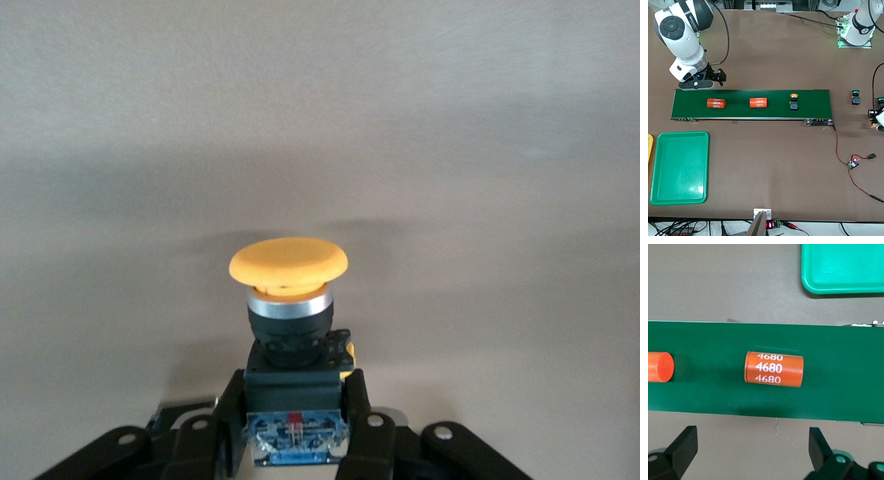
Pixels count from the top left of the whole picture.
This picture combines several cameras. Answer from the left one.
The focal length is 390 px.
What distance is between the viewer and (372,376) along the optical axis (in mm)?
213

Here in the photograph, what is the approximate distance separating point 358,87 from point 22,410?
248mm

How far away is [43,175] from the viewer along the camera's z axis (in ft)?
0.568

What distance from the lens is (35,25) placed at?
0.504 feet

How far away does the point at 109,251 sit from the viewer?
0.609 ft

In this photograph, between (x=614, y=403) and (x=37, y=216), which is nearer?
(x=37, y=216)

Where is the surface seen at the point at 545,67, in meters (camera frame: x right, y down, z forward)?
(0.095, -0.075, 0.163)

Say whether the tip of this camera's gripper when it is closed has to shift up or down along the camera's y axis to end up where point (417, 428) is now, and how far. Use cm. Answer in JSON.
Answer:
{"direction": "down", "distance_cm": 4.5}

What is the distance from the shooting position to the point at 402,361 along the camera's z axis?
210 millimetres

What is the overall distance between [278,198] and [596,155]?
0.147m

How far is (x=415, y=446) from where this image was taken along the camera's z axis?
0.111 metres

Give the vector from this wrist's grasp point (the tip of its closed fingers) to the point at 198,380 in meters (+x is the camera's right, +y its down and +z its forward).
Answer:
(-0.058, 0.012, 0.047)

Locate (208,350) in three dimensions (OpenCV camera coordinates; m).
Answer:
(-0.061, 0.056, 0.205)

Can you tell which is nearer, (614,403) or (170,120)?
(170,120)

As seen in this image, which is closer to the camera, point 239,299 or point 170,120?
point 170,120

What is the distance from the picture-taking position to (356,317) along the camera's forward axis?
0.658ft

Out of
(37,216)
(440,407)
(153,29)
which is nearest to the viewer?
(153,29)

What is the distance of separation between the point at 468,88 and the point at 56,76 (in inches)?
6.81

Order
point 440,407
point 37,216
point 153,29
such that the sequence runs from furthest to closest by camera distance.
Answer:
point 440,407 > point 37,216 > point 153,29

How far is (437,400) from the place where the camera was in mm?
219

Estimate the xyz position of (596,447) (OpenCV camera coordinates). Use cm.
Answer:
(16.6, 12.3, 23.3)

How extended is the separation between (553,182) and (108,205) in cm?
20.7

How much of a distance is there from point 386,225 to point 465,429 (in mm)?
97

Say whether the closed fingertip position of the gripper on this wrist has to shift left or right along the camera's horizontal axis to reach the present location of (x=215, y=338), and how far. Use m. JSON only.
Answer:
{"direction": "left", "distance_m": 0.046}

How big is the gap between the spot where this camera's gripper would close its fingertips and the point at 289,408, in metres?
0.036

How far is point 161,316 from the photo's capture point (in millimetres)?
198

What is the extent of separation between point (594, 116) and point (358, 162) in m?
0.106
